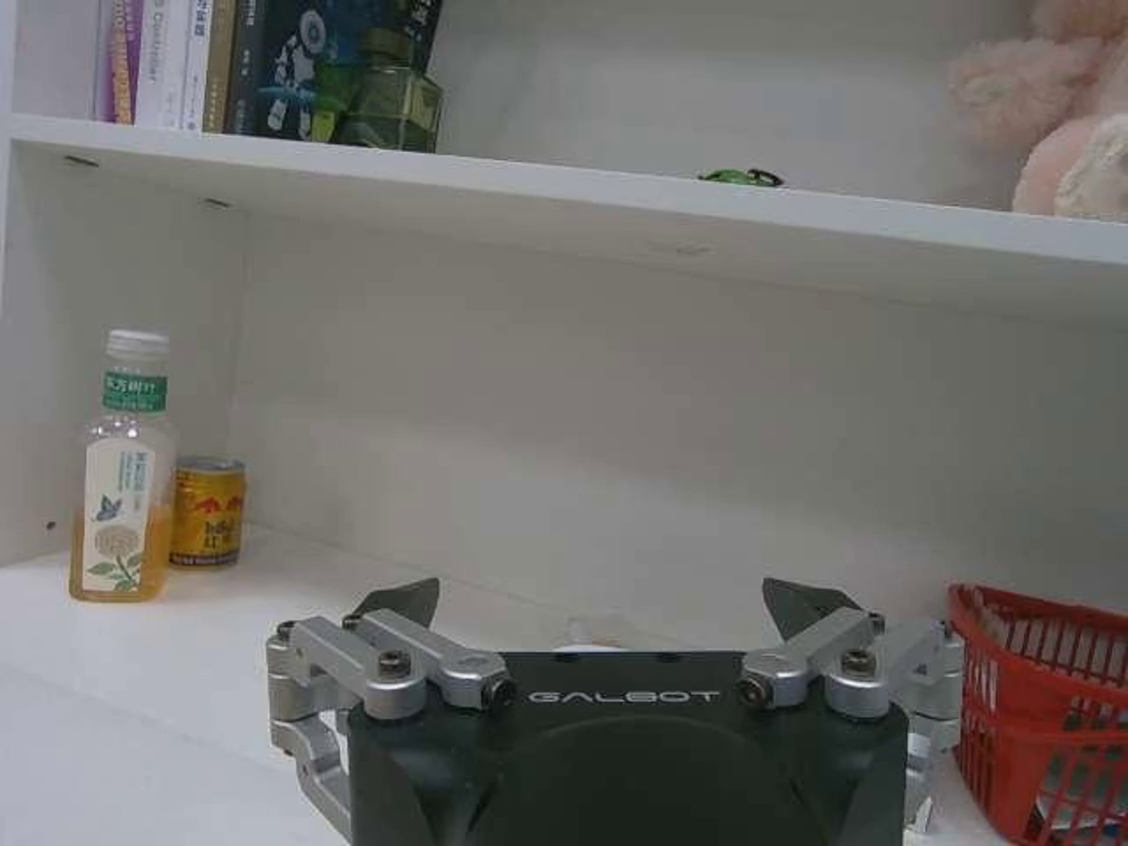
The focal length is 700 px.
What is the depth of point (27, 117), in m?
0.489
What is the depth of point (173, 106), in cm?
51.4
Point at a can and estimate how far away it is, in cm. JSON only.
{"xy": [208, 513], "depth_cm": 59.0}
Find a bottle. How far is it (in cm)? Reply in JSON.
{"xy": [124, 467], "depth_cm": 50.3}
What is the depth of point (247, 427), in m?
0.743
